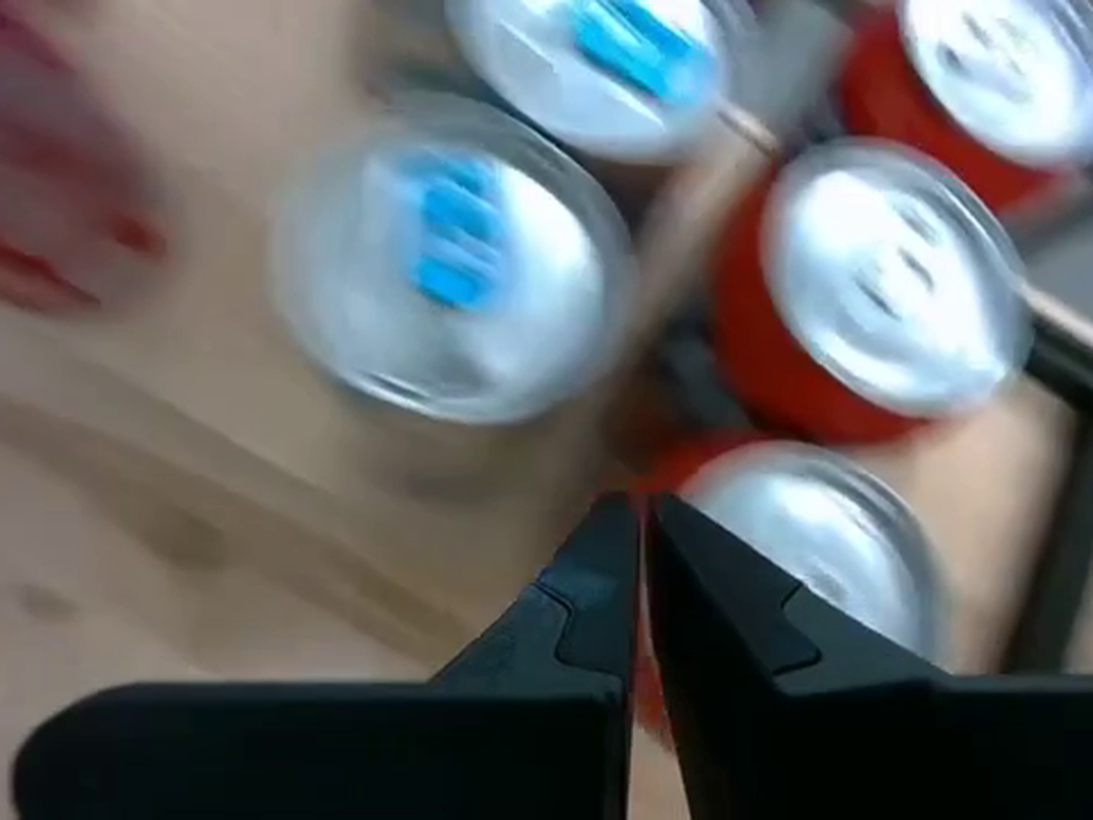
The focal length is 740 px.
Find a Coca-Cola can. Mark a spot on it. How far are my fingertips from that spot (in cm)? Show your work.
Where the fingertips would meet: pixel (655, 529), depth ~ 10.9 cm
Coca-Cola can: pixel (870, 317), depth ~ 14.2 cm
Ahead = object depth - fingertip depth = 14.2 - 10.9 = 3.3 cm
Right of the fingertips ~ 4.5 cm
Down from the fingertips ~ -3.5 cm
Total distance = sqrt(ahead**2 + right**2 + down**2) = sqrt(3.3**2 + 4.5**2 + (-3.5)**2) = 6.6 cm
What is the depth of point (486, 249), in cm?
11.7
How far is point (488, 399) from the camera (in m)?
0.112
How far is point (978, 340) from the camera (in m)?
0.148
